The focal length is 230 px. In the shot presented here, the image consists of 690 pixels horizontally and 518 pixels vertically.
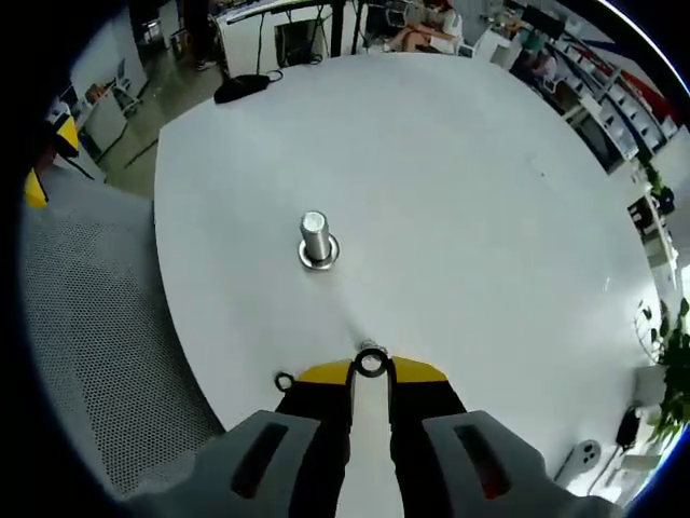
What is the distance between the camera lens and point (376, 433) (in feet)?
0.532

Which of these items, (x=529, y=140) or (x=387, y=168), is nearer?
(x=387, y=168)

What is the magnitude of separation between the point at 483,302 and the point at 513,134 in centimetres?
38.0

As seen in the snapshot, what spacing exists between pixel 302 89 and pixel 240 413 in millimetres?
473

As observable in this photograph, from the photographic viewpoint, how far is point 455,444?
0.143 ft

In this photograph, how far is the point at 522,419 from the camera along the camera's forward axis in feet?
0.559

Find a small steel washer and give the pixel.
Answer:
(371, 362)

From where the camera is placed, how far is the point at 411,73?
1.227ft

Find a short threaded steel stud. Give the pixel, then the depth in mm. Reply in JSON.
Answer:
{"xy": [316, 240], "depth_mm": 159}

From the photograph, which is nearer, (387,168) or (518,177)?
(387,168)

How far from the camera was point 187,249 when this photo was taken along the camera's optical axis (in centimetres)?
19.9

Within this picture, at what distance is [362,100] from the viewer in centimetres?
30.8

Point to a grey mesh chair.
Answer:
(86,324)

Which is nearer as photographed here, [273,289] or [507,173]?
[273,289]

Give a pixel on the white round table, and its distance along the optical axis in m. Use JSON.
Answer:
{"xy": [453, 194], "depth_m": 0.256}

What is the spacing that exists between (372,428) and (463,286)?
0.540 ft

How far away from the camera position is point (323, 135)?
0.882 feet

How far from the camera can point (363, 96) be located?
31.4cm

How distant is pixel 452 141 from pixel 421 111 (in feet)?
0.265

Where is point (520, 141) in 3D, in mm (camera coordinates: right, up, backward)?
(321, 240, -336)

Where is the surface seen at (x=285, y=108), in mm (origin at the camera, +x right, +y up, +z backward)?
(-121, 239, -288)
